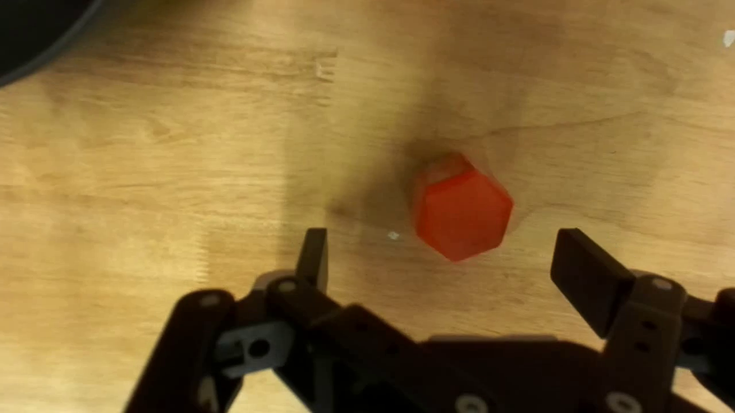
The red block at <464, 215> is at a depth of 160 millimetres.
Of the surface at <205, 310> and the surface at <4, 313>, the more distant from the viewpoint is the surface at <4, 313>.
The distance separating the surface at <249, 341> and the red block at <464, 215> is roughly 90 millimetres.
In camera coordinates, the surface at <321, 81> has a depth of 170 millimetres.
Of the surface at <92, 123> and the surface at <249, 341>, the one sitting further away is the surface at <92, 123>.
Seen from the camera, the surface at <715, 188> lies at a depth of 189 millimetres.
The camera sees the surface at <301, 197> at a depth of 189 millimetres.
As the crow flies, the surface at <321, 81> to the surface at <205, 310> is 104 millimetres.
